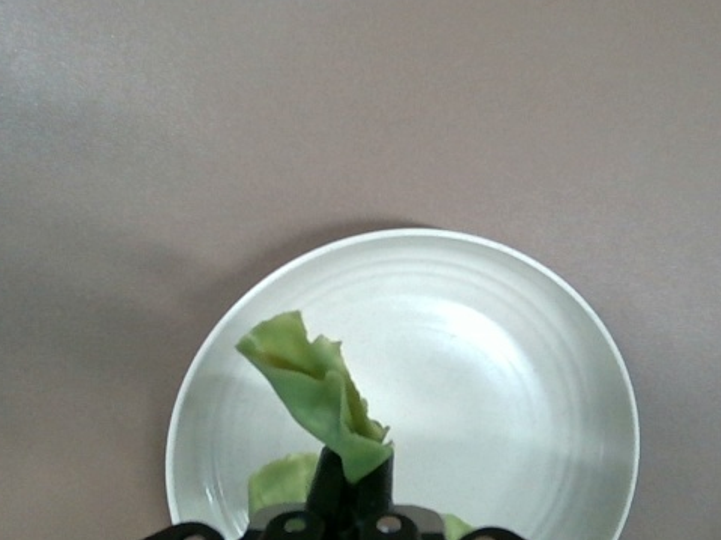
Q1. Pick the farther one: pixel (x=113, y=151) or the lettuce near (x=316, y=396).
A1. Pixel (x=113, y=151)

Q2. Depth of pixel (x=100, y=260) from the viewer? Measure in inches.
A2. About 9.7 inches

Q3. How far from the camera would you say pixel (x=85, y=352) is? Measure in inches.
A3. About 9.9 inches

